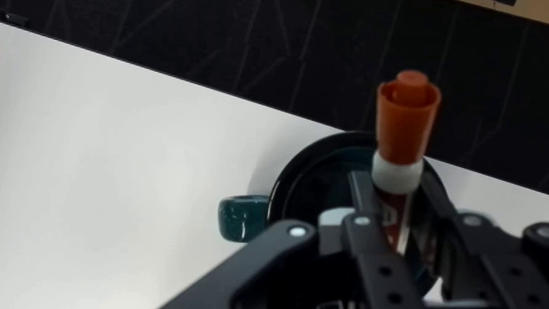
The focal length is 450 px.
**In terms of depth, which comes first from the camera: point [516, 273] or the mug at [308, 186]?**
Point [516, 273].

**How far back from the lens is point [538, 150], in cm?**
106.5cm.

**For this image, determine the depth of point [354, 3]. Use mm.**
1103mm.

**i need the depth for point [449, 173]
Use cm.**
32.9cm.

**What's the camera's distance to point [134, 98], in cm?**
34.0cm.

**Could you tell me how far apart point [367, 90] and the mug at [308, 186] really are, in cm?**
87.5cm.

